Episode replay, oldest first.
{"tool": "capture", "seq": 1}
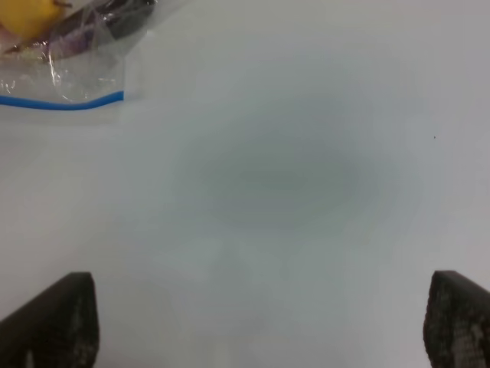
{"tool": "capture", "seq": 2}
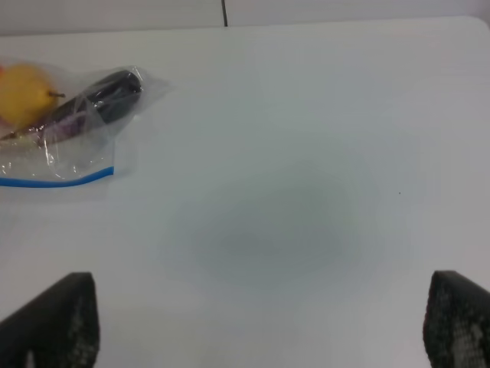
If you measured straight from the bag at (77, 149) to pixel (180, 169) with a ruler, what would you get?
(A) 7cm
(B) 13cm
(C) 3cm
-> (B)
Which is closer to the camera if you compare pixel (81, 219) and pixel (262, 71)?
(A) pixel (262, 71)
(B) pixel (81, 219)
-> (B)
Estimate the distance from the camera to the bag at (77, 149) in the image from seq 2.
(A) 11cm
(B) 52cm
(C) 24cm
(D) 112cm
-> (B)
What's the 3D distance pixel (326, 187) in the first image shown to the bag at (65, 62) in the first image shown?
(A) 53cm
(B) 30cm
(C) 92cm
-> (B)
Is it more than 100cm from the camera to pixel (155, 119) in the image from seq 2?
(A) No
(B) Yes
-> (A)
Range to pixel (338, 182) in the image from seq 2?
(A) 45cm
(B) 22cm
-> (A)
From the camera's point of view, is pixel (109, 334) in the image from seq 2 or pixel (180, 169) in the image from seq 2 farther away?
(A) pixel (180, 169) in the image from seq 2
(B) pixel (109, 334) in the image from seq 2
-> (A)
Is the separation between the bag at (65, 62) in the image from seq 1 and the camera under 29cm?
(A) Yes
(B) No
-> (B)
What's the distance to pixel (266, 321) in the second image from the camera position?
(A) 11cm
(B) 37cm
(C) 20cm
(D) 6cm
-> (B)
